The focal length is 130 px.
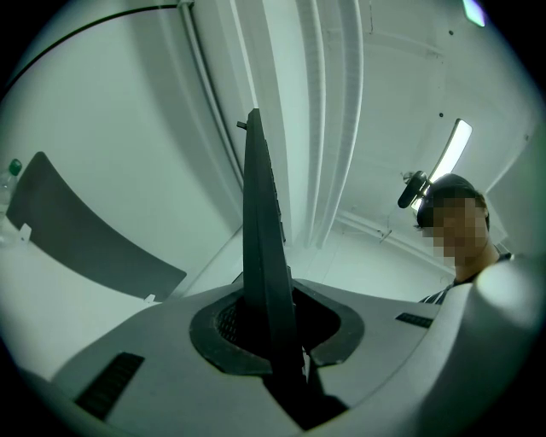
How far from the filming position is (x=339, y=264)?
1833mm

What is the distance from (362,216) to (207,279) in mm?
2550

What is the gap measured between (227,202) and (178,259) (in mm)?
575

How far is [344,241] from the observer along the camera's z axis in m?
2.03

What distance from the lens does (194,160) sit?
64.6 cm

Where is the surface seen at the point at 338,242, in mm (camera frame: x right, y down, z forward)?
(1119, 419, 2032)

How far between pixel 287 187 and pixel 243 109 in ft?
2.34

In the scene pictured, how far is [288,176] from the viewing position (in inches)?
40.57

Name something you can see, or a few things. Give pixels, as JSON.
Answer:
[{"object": "keyboard", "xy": [260, 240]}]

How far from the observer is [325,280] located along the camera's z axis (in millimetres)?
1725

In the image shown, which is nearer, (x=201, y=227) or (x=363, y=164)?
(x=201, y=227)

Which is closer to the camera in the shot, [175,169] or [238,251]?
[175,169]

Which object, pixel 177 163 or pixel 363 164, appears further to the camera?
pixel 363 164

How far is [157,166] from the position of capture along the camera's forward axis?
481mm

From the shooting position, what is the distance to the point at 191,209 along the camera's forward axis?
76.1 cm

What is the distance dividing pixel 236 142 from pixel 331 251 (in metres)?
1.99

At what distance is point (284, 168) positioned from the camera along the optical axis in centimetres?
99.3

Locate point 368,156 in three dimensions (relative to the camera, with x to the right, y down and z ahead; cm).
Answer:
(125.2, -80.7, 136.6)
